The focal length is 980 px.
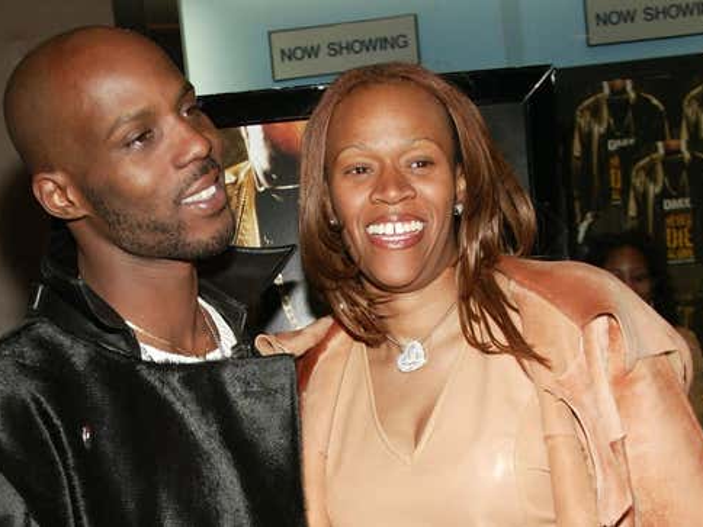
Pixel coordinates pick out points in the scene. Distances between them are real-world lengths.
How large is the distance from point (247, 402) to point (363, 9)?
62.7 inches

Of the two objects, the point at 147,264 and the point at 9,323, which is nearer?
the point at 147,264

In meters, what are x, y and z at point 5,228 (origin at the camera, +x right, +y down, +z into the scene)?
(-1.28, -0.13, 3.60)

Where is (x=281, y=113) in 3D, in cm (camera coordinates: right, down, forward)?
(-17, -37, 241)

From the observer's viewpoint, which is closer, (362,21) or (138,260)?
(138,260)

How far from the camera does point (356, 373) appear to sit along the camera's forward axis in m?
1.99

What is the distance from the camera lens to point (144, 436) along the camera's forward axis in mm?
1757

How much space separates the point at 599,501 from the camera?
1.65m

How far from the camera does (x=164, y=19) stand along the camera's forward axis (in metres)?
2.91

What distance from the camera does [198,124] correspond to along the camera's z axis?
199cm

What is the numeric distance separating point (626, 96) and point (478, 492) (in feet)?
4.44

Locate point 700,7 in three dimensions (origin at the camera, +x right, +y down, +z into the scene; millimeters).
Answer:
(1015, -743, 2884)

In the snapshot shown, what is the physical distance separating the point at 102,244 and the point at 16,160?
1.83 m

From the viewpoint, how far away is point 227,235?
6.38 ft

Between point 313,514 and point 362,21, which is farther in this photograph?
point 362,21

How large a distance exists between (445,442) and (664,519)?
0.39 m

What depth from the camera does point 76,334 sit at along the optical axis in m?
1.80

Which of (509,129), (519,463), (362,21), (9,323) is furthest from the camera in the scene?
(9,323)

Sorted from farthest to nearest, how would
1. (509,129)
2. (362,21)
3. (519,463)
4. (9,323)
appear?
(9,323) > (362,21) > (509,129) > (519,463)

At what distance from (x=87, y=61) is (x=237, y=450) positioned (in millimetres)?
792

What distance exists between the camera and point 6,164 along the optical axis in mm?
3578

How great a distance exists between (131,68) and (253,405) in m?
0.69

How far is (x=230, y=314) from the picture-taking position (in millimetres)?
2176
